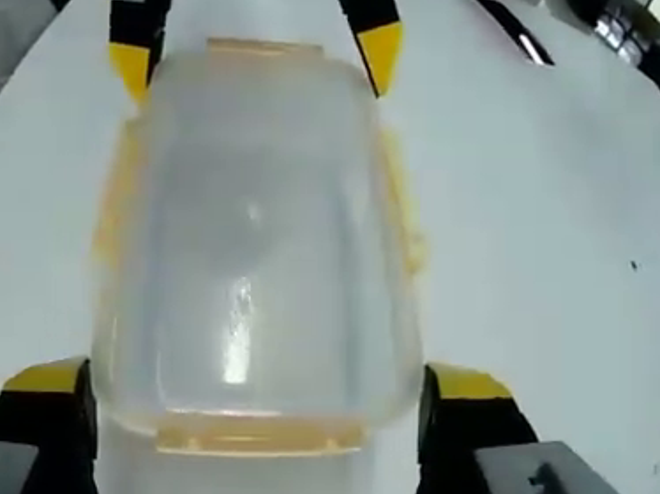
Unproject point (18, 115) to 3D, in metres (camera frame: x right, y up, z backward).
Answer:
(-0.223, 0.093, -0.189)

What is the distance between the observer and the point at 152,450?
14.3 cm

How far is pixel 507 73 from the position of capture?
355 mm

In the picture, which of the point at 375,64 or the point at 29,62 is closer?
the point at 375,64

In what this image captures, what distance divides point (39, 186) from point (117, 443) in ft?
0.523

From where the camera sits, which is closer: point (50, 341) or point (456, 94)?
point (50, 341)

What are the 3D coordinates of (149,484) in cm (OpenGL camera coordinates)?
(-7.6, -11.6, -13.6)

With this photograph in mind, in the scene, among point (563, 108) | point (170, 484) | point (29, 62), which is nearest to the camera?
point (170, 484)

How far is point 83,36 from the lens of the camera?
236mm

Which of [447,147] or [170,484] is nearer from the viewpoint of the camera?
[170,484]

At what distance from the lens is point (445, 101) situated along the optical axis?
0.296 meters

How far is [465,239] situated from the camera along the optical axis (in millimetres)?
239

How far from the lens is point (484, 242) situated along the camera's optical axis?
0.795 feet

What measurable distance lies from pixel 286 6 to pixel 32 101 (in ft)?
0.821

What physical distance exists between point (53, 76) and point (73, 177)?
112mm

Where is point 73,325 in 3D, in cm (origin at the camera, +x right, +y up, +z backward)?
(-12.6, -4.4, -15.4)

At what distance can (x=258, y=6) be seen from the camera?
11.77 inches

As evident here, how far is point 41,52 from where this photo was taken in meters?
0.219

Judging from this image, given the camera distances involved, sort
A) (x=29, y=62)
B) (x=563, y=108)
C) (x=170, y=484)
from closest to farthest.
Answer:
(x=170, y=484), (x=29, y=62), (x=563, y=108)

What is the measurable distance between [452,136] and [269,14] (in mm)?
198

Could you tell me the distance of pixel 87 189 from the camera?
18.5 cm

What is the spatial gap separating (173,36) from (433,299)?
0.281m

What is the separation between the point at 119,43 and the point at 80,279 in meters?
0.122
